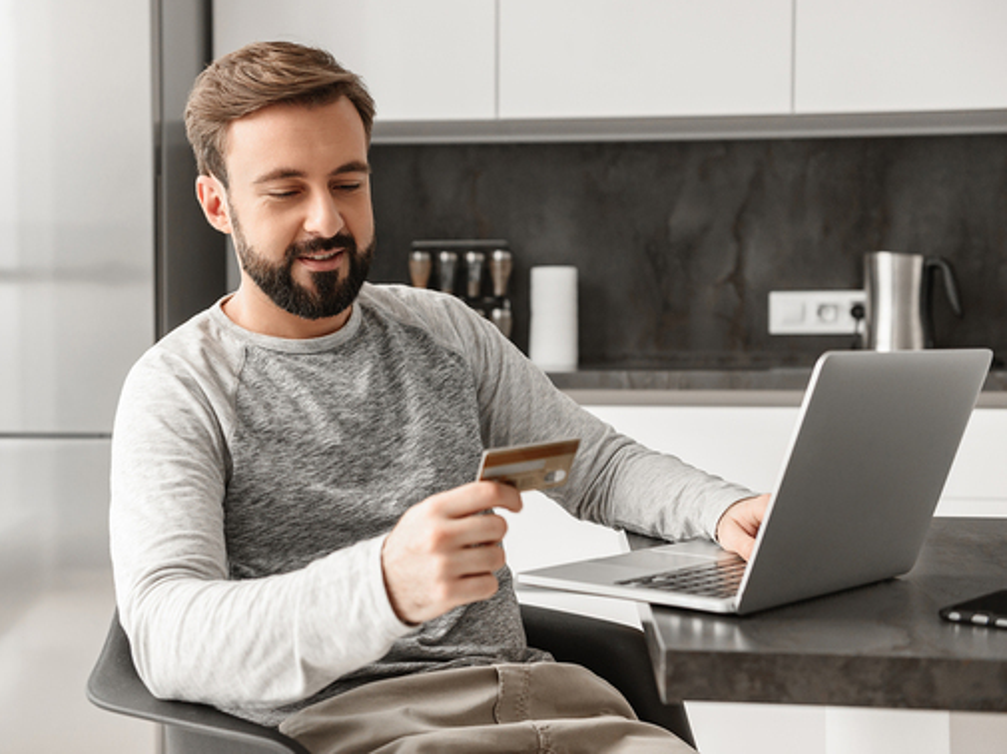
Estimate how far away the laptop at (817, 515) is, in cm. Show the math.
Edges: (519, 580), (989, 352)
True span ≈ 40.8 cm
Span in the image = sqrt((989 - 519)^2 + (580 - 352)^2) = 522 px
Focal length ≈ 1120 px
Depth = focal length * true span / span in the image = 1120 * 40.8 / 522 = 87.5 cm
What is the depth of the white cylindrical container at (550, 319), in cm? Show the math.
Edges: (553, 265), (553, 372)
True span ≈ 27.4 cm
Span in the image = 372 - 265 = 107 px
Depth = focal length * true span / span in the image = 1120 * 27.4 / 107 = 286.8 cm
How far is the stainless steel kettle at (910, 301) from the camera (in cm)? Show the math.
Edges: (912, 253), (912, 350)
True span ≈ 23.7 cm
Span in the image = 350 - 253 = 97 px
Depth = focal length * true span / span in the image = 1120 * 23.7 / 97 = 273.6 cm
